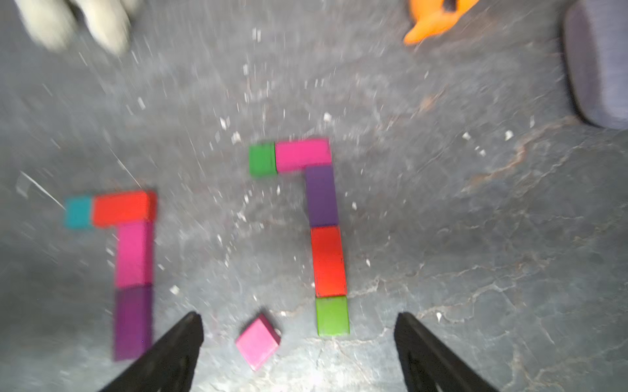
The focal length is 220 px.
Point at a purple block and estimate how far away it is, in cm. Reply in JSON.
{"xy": [319, 174], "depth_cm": 23.2}
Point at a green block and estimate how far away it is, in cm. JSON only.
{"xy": [332, 312], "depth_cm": 20.5}
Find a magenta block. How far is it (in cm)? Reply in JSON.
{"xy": [258, 340], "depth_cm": 20.2}
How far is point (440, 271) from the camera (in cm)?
22.2
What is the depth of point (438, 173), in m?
0.24
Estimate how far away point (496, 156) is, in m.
0.24
